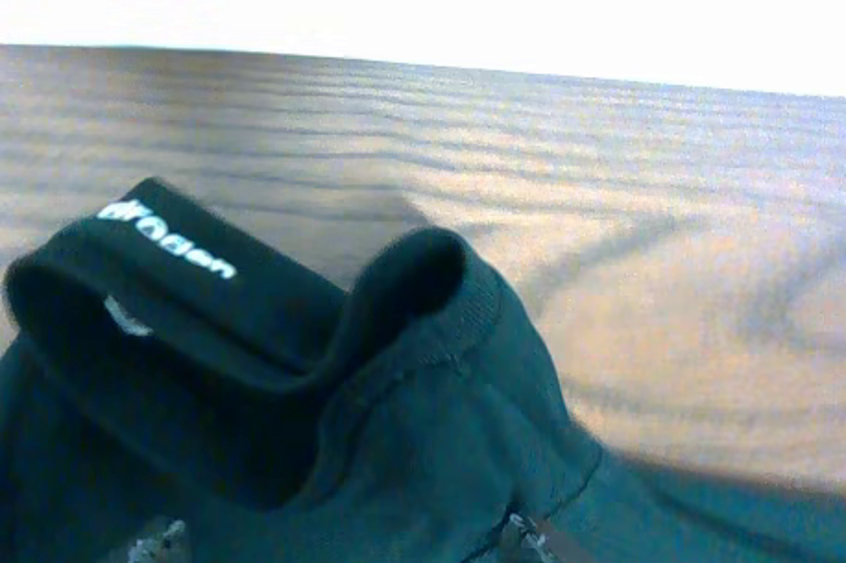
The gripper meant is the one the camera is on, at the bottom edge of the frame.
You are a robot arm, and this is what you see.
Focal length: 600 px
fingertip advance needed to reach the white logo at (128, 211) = 8.1 cm.
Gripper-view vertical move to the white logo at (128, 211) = Up.
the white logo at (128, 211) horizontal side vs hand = Left.
